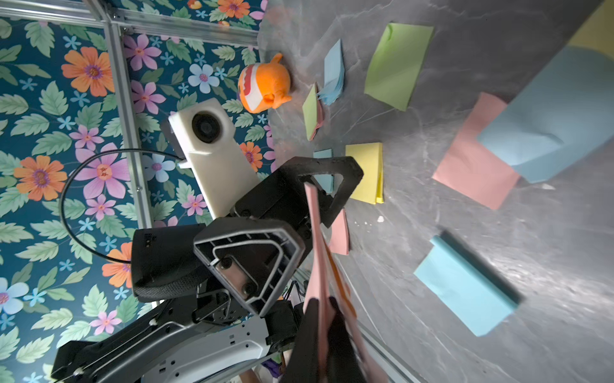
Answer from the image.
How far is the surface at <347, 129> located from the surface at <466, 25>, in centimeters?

Estimated: 18.5 centimeters.

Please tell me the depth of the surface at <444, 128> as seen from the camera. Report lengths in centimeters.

Looks like 20.5 centimeters.

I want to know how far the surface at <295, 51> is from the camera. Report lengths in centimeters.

That's 46.6 centimeters.

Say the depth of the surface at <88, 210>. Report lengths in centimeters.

It's roughly 57.9 centimeters from the lens.

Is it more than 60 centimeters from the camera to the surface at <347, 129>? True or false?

false

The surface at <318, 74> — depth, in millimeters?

The surface at <318, 74> sits about 392 millimeters away.

